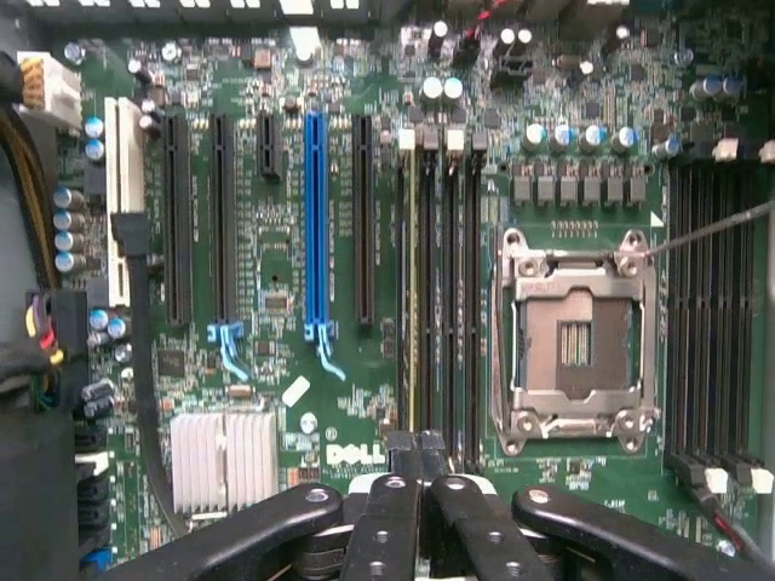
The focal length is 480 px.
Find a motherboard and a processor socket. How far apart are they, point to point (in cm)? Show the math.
Motherboard: pixel (407, 218), depth ≈ 21.5 cm
Processor socket: pixel (577, 335), depth ≈ 21.9 cm
Offset across the image ≈ 9.5 cm
Depth offset = 21.9 - 21.5 = 0.4 cm
Total distance = √(offset across the image² + depth offset²) = √(9.5² + 0.4²) = 9.5 cm
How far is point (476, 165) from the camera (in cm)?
20.7
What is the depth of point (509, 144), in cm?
21.7
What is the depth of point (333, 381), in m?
0.219
